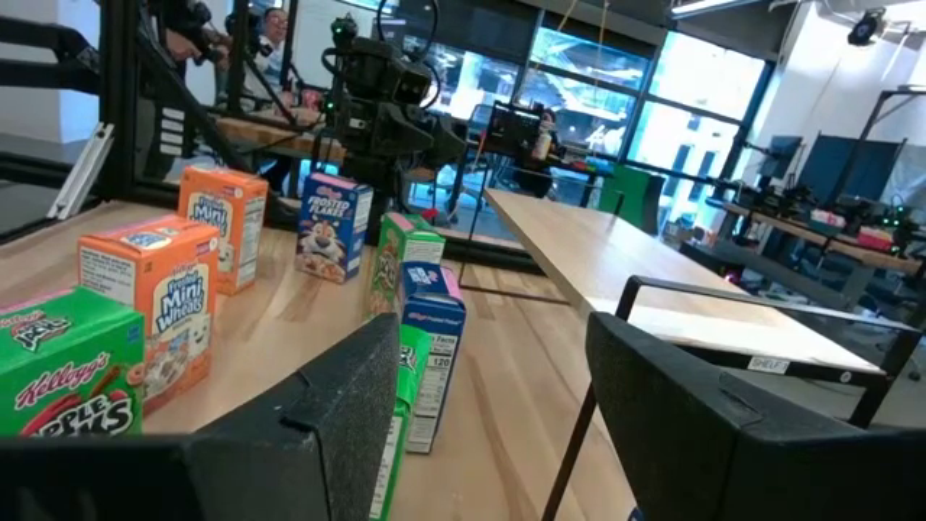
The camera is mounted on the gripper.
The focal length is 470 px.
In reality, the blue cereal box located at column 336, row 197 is 8 centimeters wide.
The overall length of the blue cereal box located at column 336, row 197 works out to 13 centimeters.
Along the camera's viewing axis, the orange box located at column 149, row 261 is 28 centimeters out.
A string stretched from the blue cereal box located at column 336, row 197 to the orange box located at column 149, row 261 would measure 29 centimeters.
